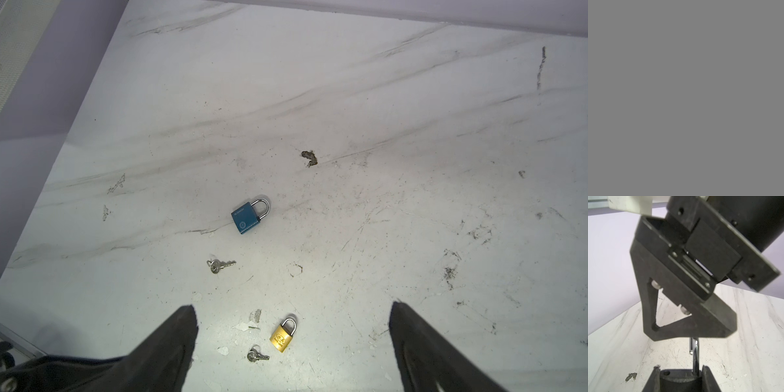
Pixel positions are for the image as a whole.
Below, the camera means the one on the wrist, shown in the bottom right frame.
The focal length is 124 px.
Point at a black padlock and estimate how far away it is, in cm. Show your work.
Position in the image: (680, 384)
Opposite edges: (659, 377), (701, 376)
Span in the image = sqrt((701 - 659)^2 + (377 - 376)^2) = 42 px
Physical span: about 2.8 cm
Depth = focal length * physical span / span in the image = 124 * 2.8 / 42 = 8.3 cm
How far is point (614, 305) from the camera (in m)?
0.56
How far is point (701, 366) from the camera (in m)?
0.35
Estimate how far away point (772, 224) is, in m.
0.07
